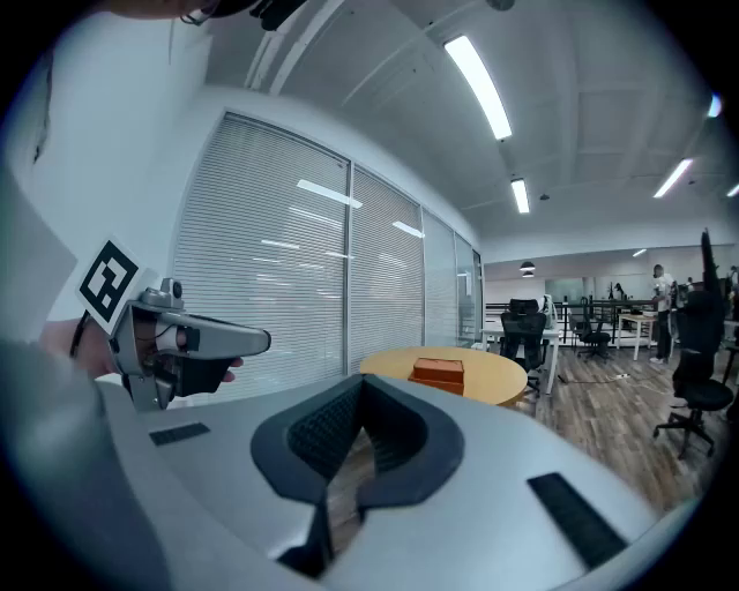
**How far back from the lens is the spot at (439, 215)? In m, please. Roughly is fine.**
roughly 2.49 metres

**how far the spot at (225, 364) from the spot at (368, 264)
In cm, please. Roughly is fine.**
roughly 139 centimetres

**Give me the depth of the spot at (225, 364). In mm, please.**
roughly 141 millimetres

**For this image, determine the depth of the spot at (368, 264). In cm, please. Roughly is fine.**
roughly 149 centimetres

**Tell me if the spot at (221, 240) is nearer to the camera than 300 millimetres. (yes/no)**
no

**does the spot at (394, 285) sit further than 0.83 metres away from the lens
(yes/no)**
yes

